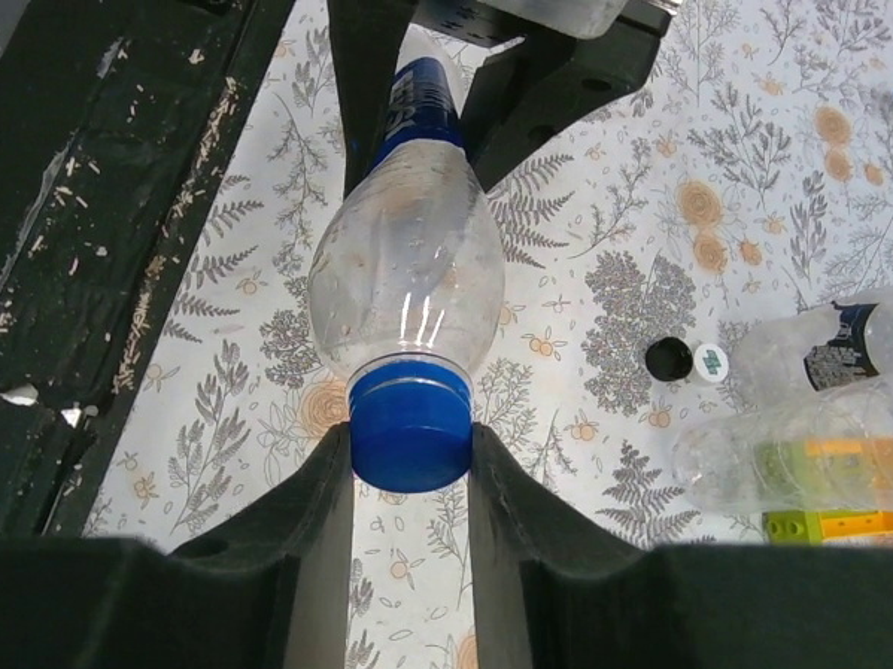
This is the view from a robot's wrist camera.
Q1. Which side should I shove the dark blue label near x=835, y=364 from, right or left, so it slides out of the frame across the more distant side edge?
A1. right

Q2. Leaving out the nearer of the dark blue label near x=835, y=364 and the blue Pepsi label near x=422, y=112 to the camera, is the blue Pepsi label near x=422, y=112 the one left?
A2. no

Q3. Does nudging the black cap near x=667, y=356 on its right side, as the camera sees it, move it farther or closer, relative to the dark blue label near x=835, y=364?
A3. farther

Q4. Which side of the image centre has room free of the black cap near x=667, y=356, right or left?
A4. left

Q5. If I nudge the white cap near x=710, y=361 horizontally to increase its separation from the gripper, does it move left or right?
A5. right

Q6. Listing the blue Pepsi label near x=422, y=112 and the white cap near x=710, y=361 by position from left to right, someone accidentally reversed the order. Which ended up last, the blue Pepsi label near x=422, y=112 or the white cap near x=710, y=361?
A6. the blue Pepsi label

